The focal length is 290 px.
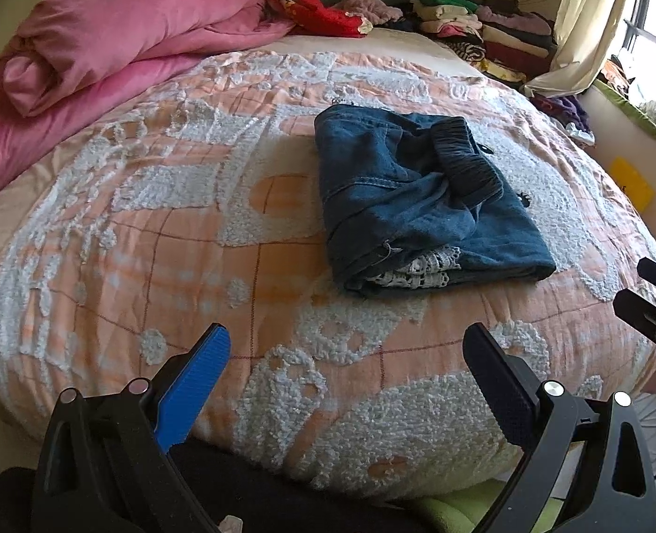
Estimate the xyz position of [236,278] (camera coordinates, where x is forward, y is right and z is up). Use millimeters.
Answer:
(182, -60, -8)

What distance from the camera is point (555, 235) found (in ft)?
0.756

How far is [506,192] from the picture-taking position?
0.228 metres

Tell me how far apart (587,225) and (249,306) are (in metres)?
0.392

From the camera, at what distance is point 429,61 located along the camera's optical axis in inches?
27.35

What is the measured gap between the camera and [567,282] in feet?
0.653

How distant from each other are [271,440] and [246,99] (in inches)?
14.32

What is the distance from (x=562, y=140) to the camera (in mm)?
409

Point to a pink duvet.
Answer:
(125,29)

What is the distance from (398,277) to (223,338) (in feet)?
0.364

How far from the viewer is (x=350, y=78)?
1.448 ft

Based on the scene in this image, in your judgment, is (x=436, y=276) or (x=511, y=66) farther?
(x=511, y=66)

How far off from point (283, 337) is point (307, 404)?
4.3cm

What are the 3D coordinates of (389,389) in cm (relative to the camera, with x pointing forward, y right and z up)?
(15.9, 3.6, -7.4)

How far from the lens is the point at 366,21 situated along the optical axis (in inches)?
32.15

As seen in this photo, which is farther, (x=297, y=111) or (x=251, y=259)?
(x=297, y=111)

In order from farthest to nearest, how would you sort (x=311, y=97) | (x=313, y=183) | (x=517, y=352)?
(x=311, y=97) → (x=313, y=183) → (x=517, y=352)

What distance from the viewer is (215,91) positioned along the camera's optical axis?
334 millimetres
